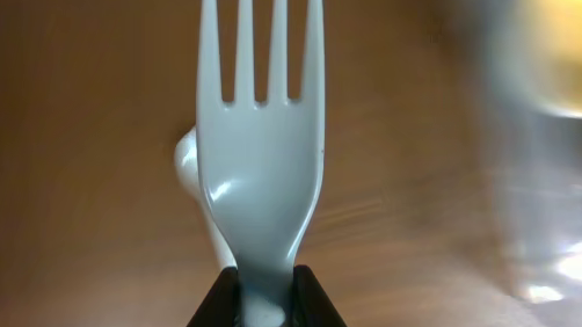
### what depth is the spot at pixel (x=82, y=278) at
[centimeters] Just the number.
34.0

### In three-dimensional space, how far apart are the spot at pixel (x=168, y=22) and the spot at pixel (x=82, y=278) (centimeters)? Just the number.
24.8

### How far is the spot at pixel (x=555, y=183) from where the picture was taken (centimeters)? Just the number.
34.9

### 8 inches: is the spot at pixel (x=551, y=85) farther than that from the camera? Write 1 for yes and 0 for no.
1

